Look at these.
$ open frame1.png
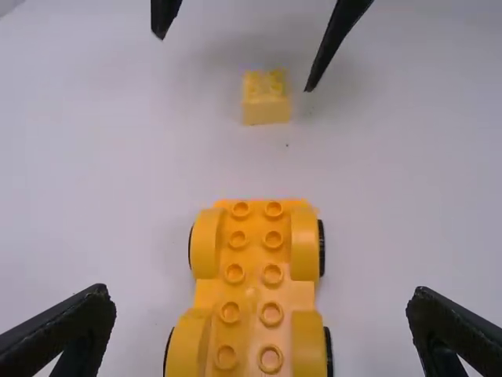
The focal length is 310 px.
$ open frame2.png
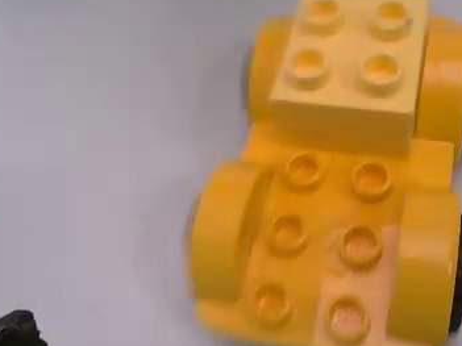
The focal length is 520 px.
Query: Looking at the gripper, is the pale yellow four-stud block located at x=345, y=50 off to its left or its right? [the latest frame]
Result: Right.
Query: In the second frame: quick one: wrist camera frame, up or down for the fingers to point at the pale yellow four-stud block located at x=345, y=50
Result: Up.
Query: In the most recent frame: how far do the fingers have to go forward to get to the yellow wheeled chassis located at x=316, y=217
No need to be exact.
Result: 30 millimetres.
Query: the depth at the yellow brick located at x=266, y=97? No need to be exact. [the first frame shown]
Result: 205 millimetres.
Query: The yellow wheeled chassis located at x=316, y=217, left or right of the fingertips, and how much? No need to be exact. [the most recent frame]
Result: Right by 6 millimetres.
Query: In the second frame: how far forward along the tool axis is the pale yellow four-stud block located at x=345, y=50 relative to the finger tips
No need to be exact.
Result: 49 millimetres.
